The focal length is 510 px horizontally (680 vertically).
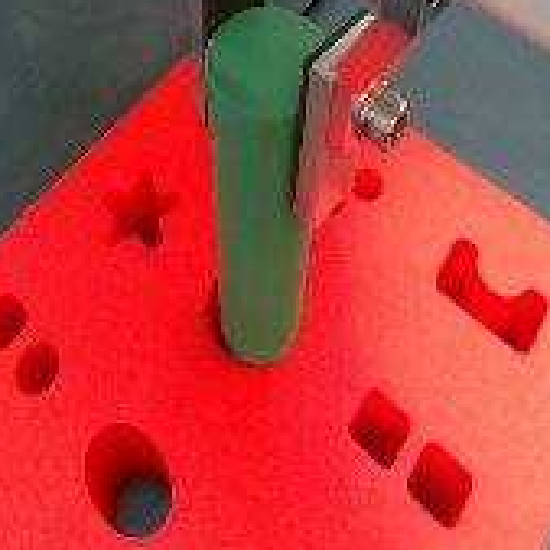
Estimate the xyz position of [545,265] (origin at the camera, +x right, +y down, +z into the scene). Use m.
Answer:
(0.116, -0.003, 0.227)

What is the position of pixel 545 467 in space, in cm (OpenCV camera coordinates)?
(9.6, 5.1, 19.0)

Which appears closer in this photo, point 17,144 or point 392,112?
point 392,112

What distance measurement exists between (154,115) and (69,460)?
0.452 ft

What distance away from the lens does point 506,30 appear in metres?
0.375

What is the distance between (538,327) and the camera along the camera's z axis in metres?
0.218

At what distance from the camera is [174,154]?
0.820 ft

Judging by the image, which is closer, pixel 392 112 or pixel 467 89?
pixel 392 112

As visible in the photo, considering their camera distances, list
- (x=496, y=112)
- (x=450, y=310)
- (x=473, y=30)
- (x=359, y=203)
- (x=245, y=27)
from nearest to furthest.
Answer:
1. (x=245, y=27)
2. (x=450, y=310)
3. (x=359, y=203)
4. (x=496, y=112)
5. (x=473, y=30)

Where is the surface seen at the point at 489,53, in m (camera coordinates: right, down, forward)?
(0.151, -0.117, 0.364)

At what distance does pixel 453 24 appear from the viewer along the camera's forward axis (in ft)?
1.239

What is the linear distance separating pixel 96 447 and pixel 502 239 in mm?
184

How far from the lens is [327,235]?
231 millimetres

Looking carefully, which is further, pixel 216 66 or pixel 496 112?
pixel 496 112

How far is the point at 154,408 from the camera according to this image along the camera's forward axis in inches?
7.67

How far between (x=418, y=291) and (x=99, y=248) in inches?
5.52

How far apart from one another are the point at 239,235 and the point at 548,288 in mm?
146

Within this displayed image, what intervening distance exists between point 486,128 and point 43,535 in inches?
11.85

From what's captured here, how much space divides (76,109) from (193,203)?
0.093 metres

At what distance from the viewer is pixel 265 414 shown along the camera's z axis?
0.640ft

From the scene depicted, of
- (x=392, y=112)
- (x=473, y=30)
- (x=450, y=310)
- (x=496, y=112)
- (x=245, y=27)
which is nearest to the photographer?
(x=392, y=112)

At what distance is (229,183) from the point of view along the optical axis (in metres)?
0.137

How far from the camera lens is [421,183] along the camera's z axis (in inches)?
9.64
